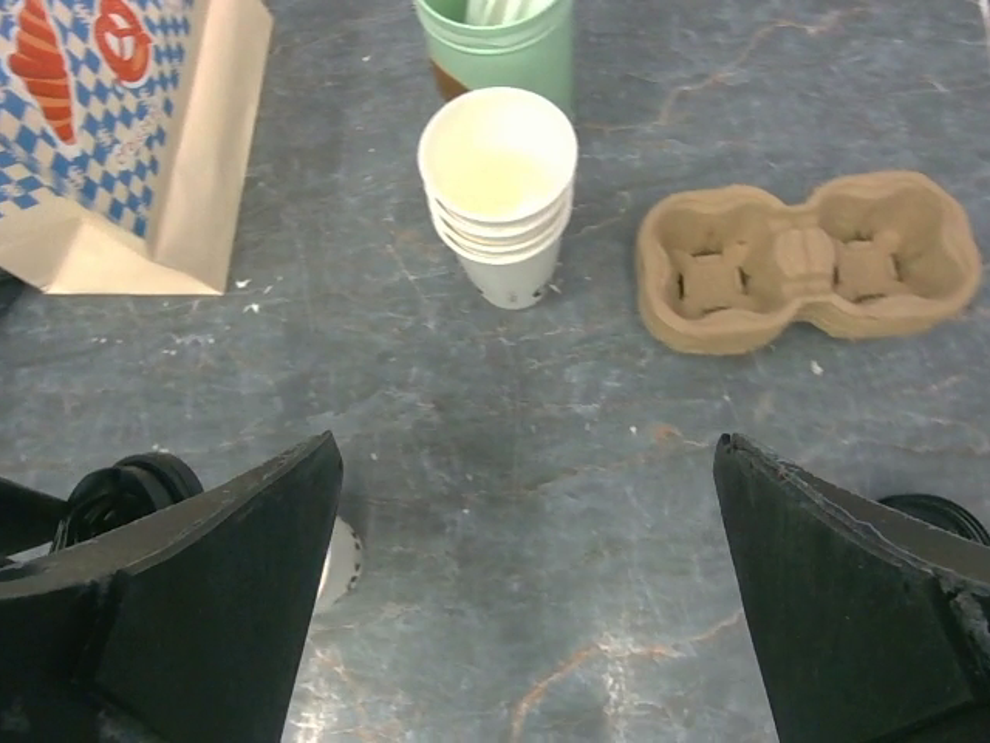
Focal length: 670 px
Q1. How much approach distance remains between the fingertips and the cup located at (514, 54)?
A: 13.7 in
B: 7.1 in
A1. A: 13.7 in

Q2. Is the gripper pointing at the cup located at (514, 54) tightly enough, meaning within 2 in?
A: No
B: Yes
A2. A: No

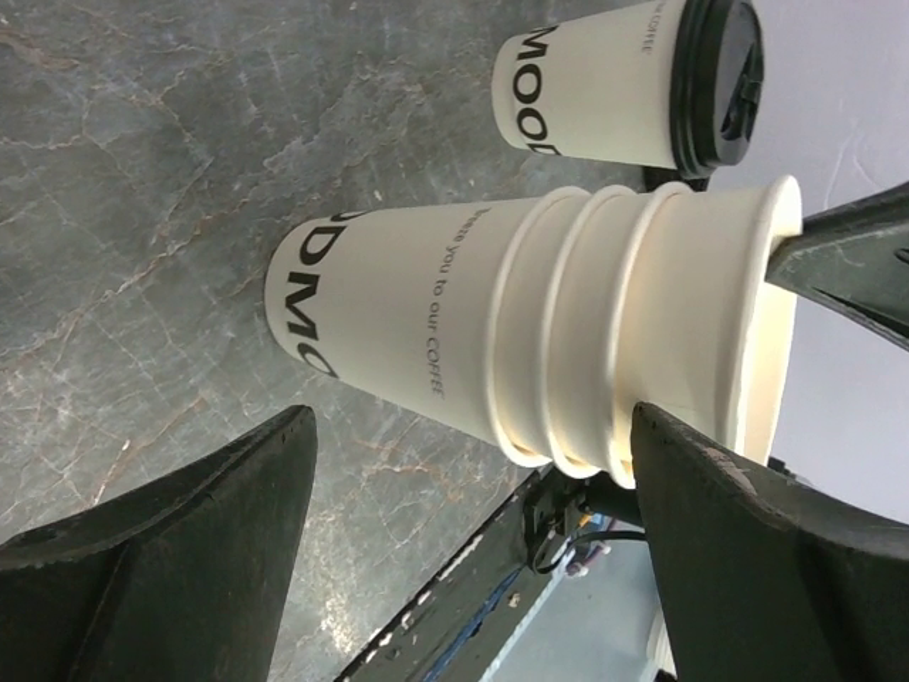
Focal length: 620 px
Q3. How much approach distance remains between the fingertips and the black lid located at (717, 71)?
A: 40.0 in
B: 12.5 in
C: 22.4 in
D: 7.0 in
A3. D: 7.0 in

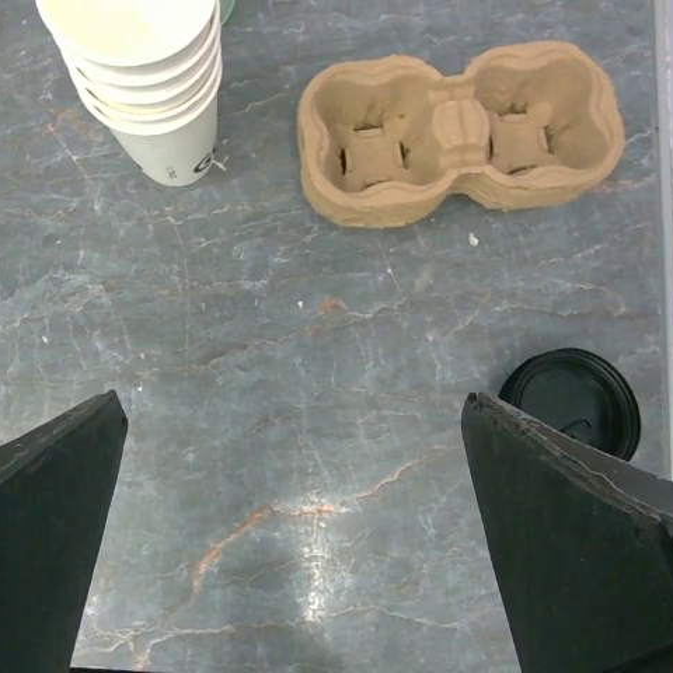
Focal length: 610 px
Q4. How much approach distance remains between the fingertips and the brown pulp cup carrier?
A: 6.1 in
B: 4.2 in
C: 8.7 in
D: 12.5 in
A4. D: 12.5 in

